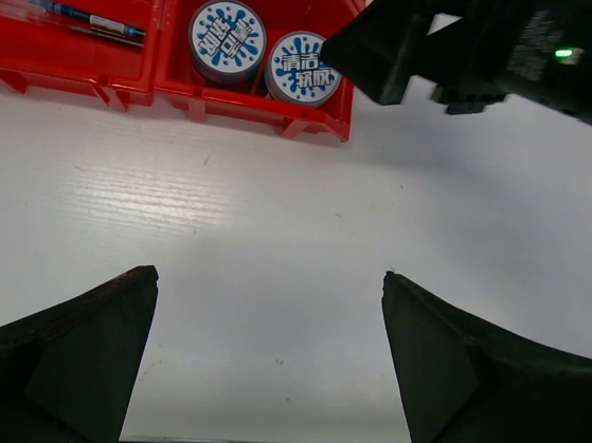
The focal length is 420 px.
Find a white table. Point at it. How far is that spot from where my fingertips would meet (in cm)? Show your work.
Where the fingertips would meet: at (266, 278), depth: about 14.9 cm
White table: at (263, 239), depth: about 41.7 cm
Ahead = object depth - fingertip depth = 41.7 - 14.9 = 26.8 cm
Right of the fingertips: about -1.5 cm
Down from the fingertips: about -0.9 cm
Total distance = sqrt(ahead^2 + right^2 + down^2) = sqrt(26.8^2 + (-1.5)^2 + (-0.9)^2) = 26.9 cm
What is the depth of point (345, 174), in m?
0.433
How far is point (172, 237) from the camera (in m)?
0.400
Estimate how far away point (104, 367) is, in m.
0.108
